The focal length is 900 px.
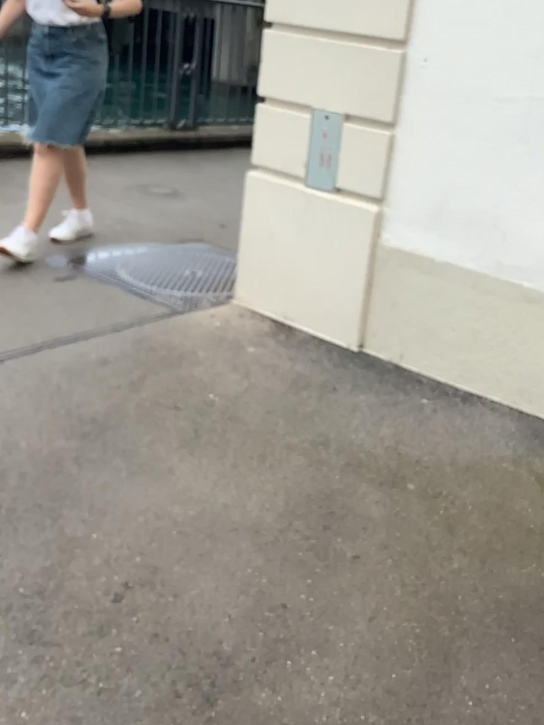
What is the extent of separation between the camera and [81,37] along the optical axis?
12.7 ft

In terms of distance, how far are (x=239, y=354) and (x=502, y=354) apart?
36.4 inches

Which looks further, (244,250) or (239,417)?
(244,250)

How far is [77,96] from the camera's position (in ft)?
12.7

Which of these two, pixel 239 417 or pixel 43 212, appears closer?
pixel 239 417

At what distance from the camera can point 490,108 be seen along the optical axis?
112 inches

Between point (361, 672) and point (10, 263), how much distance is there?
8.91ft

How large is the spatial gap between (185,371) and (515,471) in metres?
1.14

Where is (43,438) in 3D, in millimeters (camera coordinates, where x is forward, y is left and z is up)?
(2602, 641, -212)

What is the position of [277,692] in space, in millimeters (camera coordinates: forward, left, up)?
(1801, -12, -639)

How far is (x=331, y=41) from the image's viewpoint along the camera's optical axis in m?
3.19

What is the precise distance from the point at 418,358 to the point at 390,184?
640 mm

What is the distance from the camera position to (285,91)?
3.38 meters

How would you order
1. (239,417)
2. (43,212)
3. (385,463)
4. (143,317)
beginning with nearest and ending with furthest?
(385,463) → (239,417) → (143,317) → (43,212)

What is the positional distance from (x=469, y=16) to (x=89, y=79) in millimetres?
1776

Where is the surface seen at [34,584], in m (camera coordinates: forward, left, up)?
(2.05, 0.52, -0.48)

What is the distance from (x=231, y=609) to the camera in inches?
79.2

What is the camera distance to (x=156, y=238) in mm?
4609

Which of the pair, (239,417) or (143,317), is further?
(143,317)

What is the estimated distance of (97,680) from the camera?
71.4 inches

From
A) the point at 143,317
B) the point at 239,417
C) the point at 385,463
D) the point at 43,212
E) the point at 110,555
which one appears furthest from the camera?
the point at 43,212

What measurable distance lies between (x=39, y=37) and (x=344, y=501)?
2.58 m

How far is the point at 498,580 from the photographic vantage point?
2.16 meters
